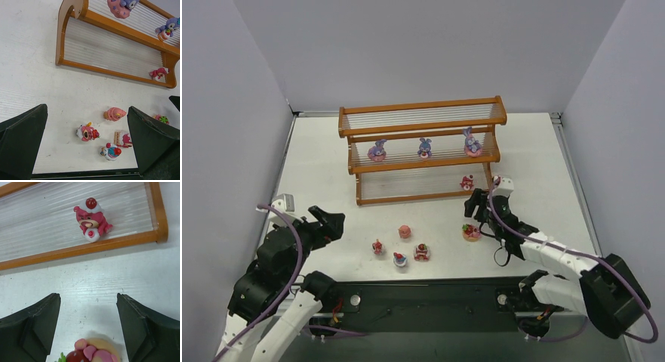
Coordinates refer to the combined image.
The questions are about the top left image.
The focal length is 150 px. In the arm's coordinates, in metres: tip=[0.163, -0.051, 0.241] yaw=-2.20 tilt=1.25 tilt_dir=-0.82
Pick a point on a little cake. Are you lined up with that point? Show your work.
Little cake: at (124, 138)
Where the gripper would land if it went straight down: (41, 125)
Gap right in the image ≈ 0.217 m
Gap up in the image ≈ -0.026 m
Image right, in the arm's axes = (cos(yaw), sin(yaw)) = (cos(-2.20), sin(-2.20)) = (-0.589, -0.808)
Image up, in the arm's axes = (-sin(yaw), cos(yaw)) = (0.808, -0.589)
Move = gap right · image right + gap up · image up = 0.217 · (-0.589, -0.808) + (-0.026) · (0.808, -0.589) = (-0.149, -0.160) m
New position = tip + move = (0.163, -0.051) + (-0.149, -0.160) = (0.014, -0.211) m
Length of the move = √((-0.149)² + (-0.160)²) = 0.219 m
Lined up (within 0.02 m)? 0.219 ≥ 0.02, so no
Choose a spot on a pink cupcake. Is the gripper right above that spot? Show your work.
Pink cupcake: at (115, 113)
Where the gripper would land if it went straight down: (41, 125)
Gap right in the image ≈ 0.167 m
Gap up in the image ≈ 0.035 m
Image right, in the arm's axes = (cos(yaw), sin(yaw)) = (cos(-2.20), sin(-2.20)) = (-0.589, -0.808)
Image up, in the arm's axes = (-sin(yaw), cos(yaw)) = (0.808, -0.589)
Move = gap right · image right + gap up · image up = 0.167 · (-0.589, -0.808) + 0.035 · (0.808, -0.589) = (-0.070, -0.156) m
New position = tip + move = (0.163, -0.051) + (-0.070, -0.156) = (0.093, -0.207) m
Length of the move = √((-0.070)² + (-0.156)²) = 0.171 m
Lined up (within 0.02 m)? 0.171 ≥ 0.02, so no
